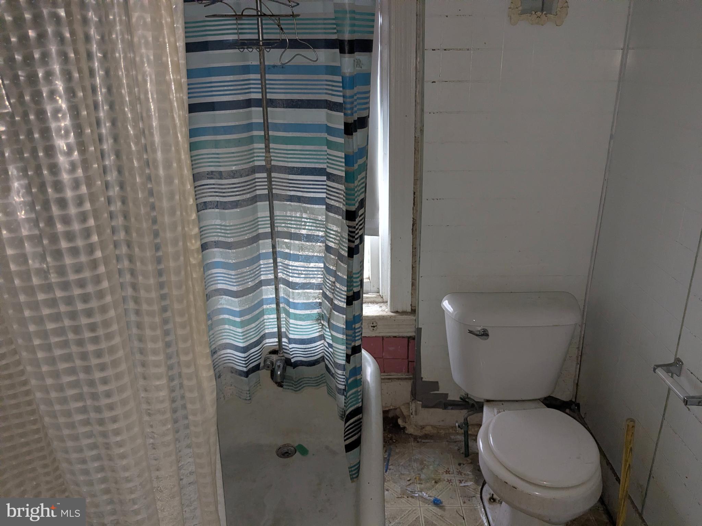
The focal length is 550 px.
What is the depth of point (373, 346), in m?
2.298
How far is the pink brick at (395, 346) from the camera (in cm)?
230.2
